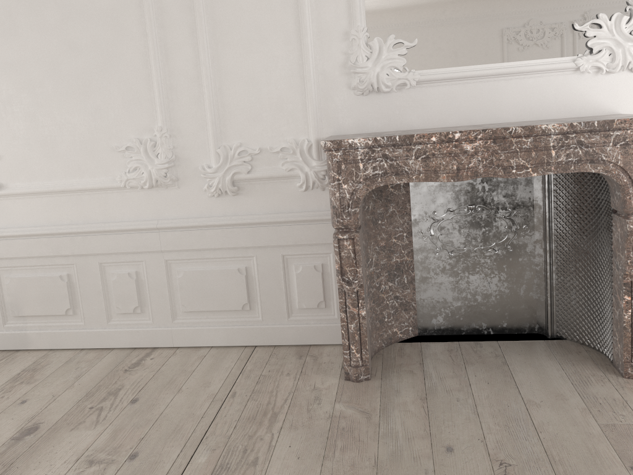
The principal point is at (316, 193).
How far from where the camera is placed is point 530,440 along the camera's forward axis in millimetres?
2212

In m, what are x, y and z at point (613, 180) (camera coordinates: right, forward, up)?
(1.36, 2.50, 0.06)

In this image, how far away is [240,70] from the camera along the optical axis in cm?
310

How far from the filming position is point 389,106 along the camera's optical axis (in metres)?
3.01

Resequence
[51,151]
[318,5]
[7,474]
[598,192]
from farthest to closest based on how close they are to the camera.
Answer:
[51,151], [318,5], [598,192], [7,474]

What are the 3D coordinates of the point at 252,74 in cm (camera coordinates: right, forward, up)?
(-36, 309, 67)

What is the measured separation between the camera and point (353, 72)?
9.75 ft

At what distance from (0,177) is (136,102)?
103cm

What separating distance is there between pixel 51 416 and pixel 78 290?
36.0 inches

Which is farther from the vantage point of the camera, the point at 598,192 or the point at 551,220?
the point at 551,220

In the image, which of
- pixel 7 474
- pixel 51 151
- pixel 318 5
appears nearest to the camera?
pixel 7 474

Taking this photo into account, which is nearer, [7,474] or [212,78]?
[7,474]

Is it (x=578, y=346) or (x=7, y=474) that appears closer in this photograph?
(x=7, y=474)

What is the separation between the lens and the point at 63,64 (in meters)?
3.24

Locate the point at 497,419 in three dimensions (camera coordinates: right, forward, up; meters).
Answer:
(0.79, 2.37, -0.98)

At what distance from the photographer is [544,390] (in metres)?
2.57

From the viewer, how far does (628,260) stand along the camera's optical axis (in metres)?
2.52

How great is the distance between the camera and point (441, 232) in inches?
126

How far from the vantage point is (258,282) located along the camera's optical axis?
327 cm

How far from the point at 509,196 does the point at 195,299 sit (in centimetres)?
195

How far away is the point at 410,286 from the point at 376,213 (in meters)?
0.53

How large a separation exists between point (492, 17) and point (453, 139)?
31.9 inches

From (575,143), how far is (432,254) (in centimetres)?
107
